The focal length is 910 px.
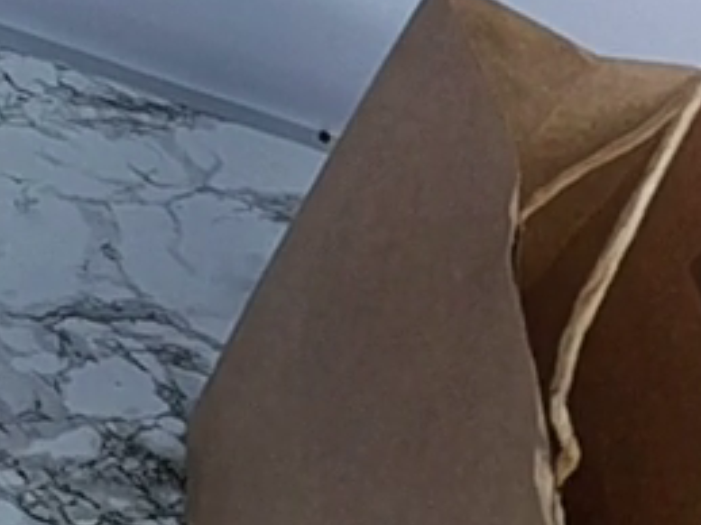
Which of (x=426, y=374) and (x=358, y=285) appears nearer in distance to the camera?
(x=426, y=374)

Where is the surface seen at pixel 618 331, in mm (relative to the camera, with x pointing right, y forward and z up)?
(101, 337, -27)

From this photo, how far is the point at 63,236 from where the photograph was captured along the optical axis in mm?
539

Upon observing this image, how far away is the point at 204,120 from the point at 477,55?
16.67 inches

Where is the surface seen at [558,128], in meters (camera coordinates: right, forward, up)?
(0.066, 0.283, 0.043)

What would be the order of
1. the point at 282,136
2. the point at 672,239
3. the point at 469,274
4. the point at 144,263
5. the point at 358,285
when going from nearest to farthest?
the point at 469,274 → the point at 358,285 → the point at 672,239 → the point at 144,263 → the point at 282,136

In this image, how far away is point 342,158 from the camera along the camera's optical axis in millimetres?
330

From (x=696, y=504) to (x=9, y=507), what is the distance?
12.56 inches

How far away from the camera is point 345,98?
0.705 meters

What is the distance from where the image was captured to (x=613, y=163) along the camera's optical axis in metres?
0.298

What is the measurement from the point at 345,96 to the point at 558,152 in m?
0.430

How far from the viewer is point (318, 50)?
66.7 cm

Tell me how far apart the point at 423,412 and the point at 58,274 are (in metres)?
0.340

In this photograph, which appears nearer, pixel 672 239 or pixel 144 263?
pixel 672 239

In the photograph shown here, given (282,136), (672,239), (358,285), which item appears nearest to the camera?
(358,285)

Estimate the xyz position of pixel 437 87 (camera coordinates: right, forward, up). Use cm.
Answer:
(2.6, 27.1, 5.2)

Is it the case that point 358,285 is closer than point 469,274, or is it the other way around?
point 469,274

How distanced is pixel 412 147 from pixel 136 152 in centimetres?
36.9

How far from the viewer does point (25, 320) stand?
0.493 metres

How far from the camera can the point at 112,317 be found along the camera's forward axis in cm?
52.0

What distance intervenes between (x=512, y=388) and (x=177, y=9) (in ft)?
1.675

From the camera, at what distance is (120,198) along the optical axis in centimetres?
57.4

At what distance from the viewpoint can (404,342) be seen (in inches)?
10.22
